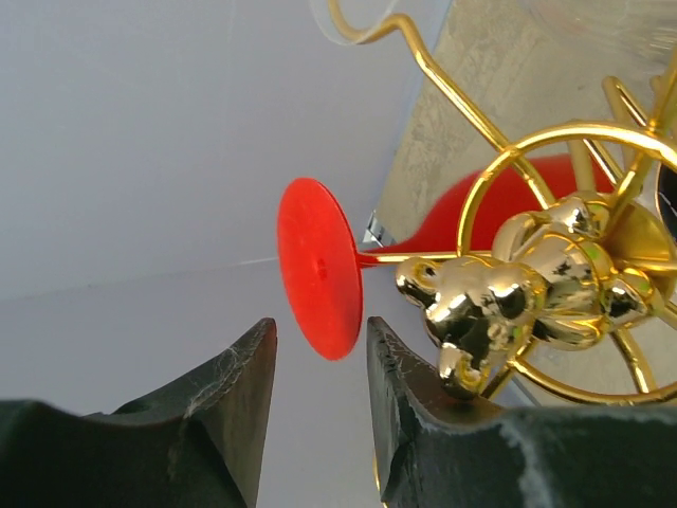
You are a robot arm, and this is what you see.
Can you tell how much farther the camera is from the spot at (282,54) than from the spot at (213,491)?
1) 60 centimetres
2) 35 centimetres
2) 35 centimetres
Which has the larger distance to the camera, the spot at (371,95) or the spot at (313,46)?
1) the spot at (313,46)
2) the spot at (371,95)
2) the spot at (371,95)
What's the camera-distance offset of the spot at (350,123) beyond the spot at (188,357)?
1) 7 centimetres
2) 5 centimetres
1) 7 centimetres
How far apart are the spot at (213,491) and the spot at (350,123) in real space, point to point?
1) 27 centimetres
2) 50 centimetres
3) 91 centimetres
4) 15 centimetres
2) 50 centimetres
